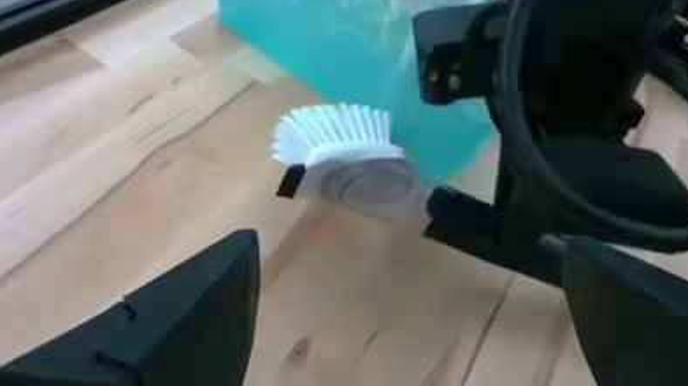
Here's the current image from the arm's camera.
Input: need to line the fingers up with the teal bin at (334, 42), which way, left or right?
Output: Left
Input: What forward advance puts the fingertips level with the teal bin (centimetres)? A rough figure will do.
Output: 33 cm
